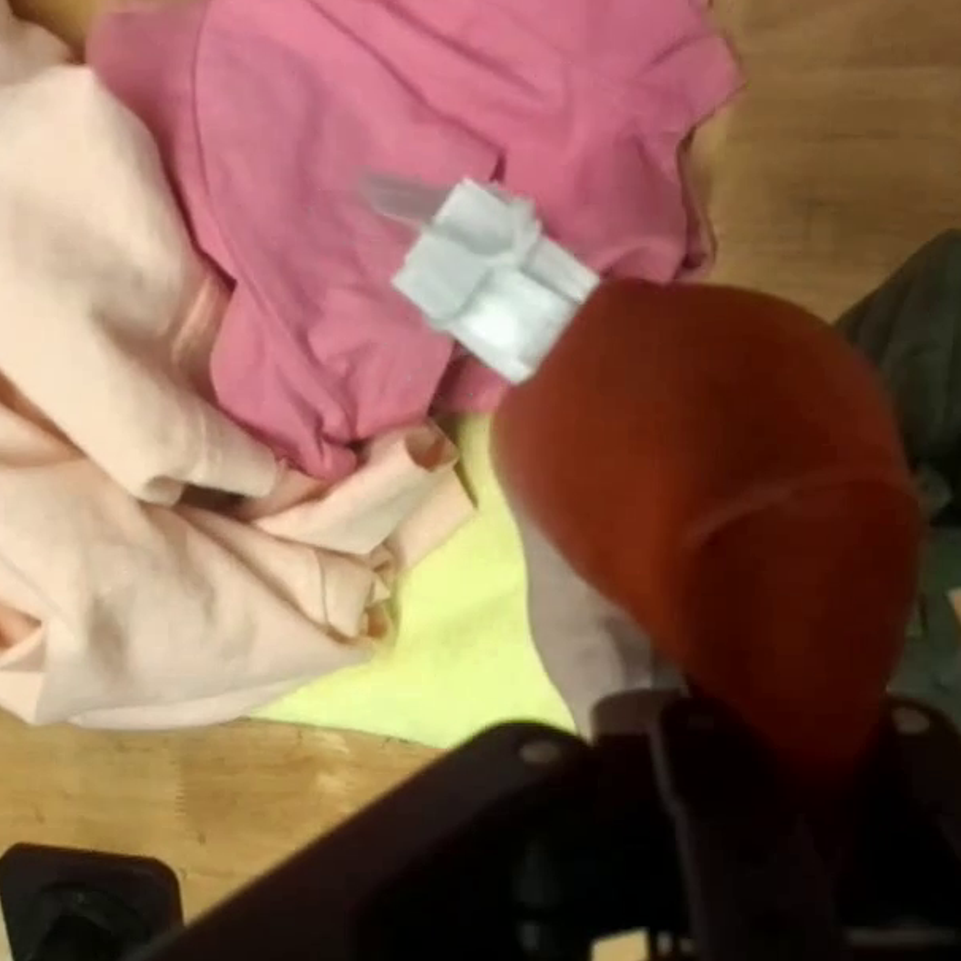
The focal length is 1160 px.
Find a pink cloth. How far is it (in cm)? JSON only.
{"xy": [435, 61], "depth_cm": 31.6}
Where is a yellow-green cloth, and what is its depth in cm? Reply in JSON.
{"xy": [455, 679], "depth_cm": 39.7}
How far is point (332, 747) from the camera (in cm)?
43.5
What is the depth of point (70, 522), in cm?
28.1
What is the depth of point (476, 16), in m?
0.315
